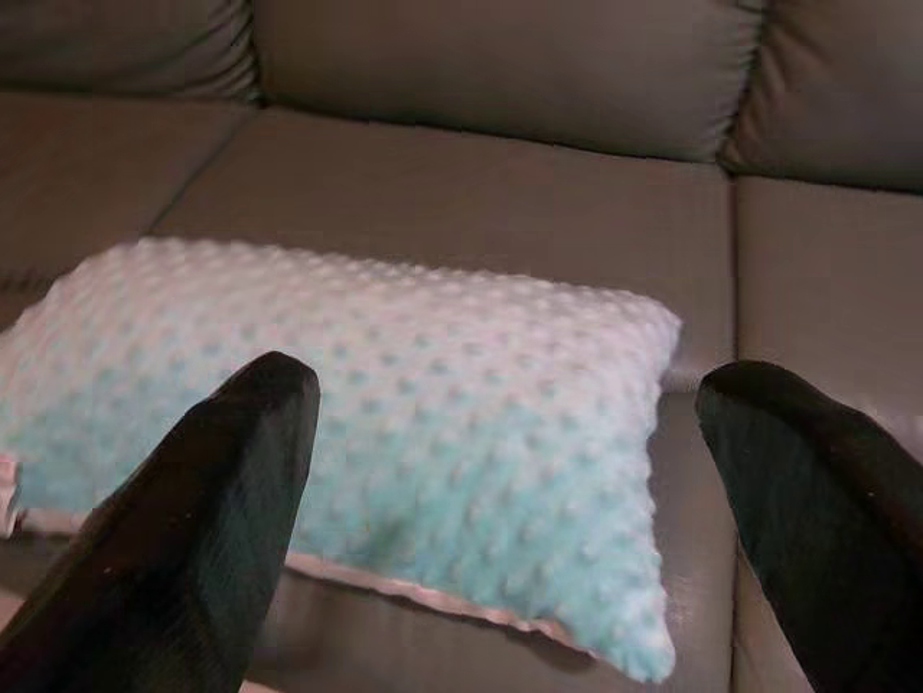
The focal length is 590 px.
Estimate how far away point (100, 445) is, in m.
0.317
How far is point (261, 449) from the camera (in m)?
0.075
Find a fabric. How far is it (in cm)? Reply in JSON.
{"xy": [482, 469], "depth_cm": 30.1}
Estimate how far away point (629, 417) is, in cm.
31.5
